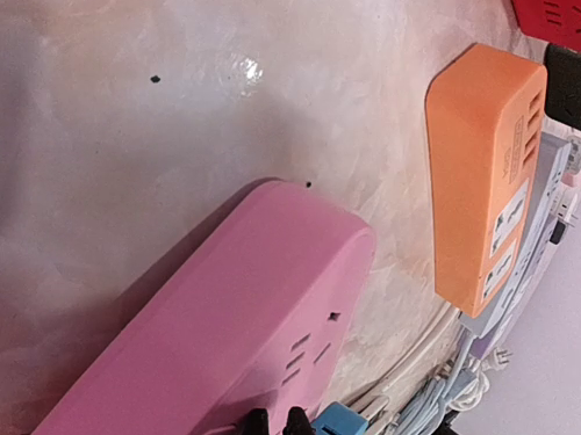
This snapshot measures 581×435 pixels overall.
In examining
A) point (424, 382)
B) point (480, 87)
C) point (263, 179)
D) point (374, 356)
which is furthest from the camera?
point (424, 382)

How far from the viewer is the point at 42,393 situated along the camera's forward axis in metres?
0.091

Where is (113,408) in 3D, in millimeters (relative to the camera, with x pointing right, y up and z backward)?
(-37, -40, -74)

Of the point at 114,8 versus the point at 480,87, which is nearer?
the point at 114,8

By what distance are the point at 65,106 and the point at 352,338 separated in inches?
6.65

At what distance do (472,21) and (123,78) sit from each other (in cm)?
14.0

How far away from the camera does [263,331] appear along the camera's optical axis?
82 mm

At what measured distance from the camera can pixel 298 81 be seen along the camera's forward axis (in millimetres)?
103

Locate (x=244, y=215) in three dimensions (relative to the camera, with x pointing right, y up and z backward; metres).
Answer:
(-0.011, 0.001, -0.097)

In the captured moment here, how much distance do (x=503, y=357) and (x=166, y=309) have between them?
0.542m

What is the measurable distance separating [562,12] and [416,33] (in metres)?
0.088

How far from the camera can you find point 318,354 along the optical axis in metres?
0.109

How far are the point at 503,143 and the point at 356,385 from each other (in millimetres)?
168

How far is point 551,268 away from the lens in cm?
73.2

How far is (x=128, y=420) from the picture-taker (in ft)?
0.239

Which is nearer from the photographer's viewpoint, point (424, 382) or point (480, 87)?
point (480, 87)

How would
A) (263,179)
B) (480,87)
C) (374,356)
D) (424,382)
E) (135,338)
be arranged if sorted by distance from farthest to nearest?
(424,382) > (374,356) > (480,87) > (263,179) > (135,338)

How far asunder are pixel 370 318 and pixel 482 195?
84mm

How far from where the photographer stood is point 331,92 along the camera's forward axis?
0.370 feet

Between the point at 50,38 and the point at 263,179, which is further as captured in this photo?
the point at 263,179

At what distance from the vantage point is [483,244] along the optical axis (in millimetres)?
174

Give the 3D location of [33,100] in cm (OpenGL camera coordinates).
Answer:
(-4.7, 2.2, -6.4)

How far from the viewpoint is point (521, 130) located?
0.470 ft
